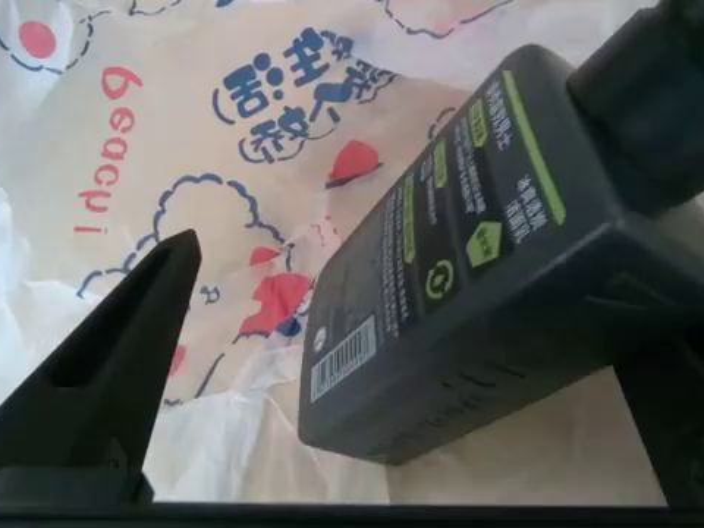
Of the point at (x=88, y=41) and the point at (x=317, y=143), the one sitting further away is the point at (x=317, y=143).
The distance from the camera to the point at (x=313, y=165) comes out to 0.24 metres.
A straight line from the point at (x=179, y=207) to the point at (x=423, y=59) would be 0.13 metres long.
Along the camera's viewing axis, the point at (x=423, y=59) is 0.22 metres out.
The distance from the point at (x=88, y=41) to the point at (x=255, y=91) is 0.08 metres.
